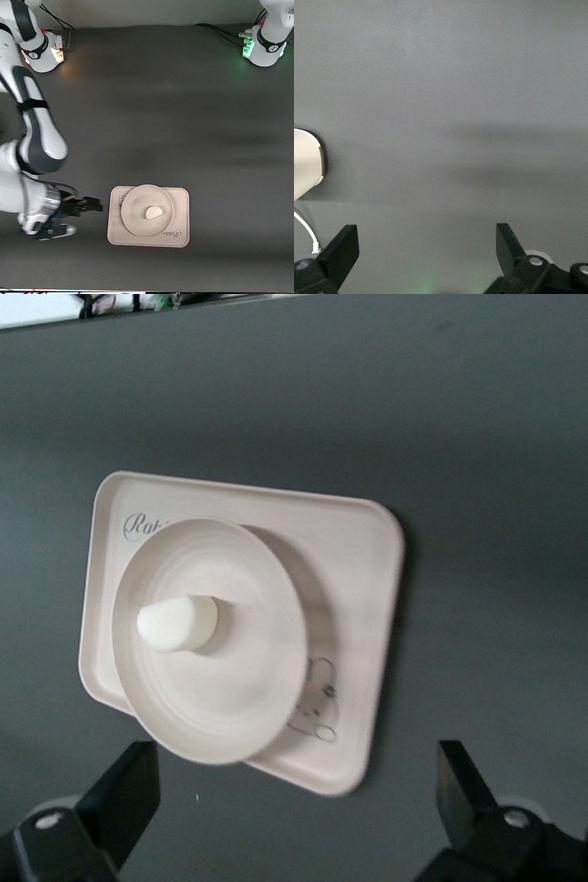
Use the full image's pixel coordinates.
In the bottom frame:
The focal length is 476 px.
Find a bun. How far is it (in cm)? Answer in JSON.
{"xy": [178, 626], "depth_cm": 36.8}
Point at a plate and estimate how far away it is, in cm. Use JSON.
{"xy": [237, 676], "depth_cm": 39.8}
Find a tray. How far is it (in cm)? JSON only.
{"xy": [360, 570], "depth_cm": 34.8}
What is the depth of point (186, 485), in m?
0.415
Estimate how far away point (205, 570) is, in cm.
40.8
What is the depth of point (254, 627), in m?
0.389
